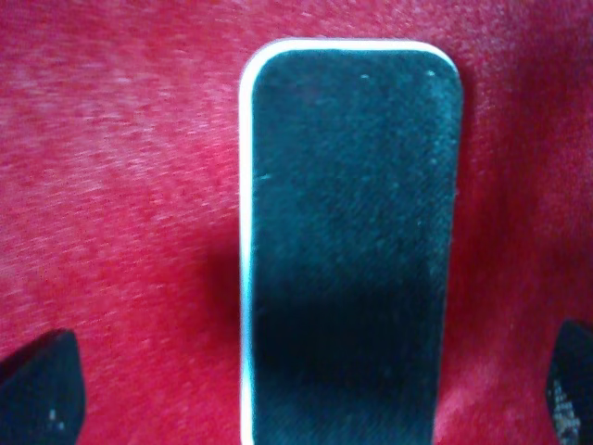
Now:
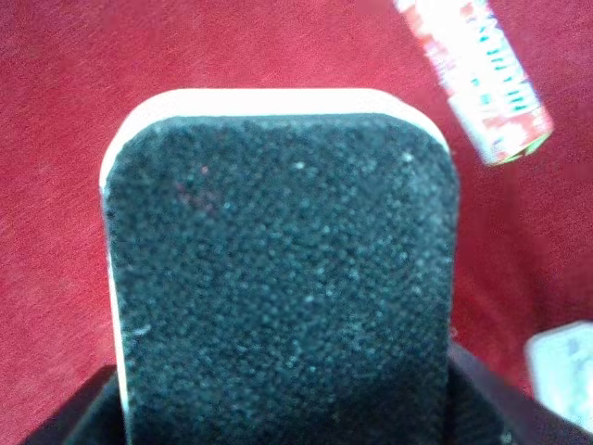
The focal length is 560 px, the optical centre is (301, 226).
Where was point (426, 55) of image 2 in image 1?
out of view
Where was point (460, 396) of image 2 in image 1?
on the gripper
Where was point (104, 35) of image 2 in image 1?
out of view
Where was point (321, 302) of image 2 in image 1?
moved
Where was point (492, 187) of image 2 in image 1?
out of view
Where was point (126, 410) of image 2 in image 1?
moved
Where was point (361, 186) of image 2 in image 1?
moved
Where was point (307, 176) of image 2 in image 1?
moved
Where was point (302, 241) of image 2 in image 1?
moved
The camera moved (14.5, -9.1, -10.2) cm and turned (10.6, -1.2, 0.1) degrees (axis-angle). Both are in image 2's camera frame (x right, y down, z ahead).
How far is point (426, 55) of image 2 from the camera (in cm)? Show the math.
Same point in image 1: out of view, so can't triangulate
Depth by eye ≈ 27.2 cm
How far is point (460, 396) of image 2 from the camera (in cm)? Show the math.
Same point in image 1: it moves with the camera, so can't triangulate
Depth by eye ≈ 10.2 cm
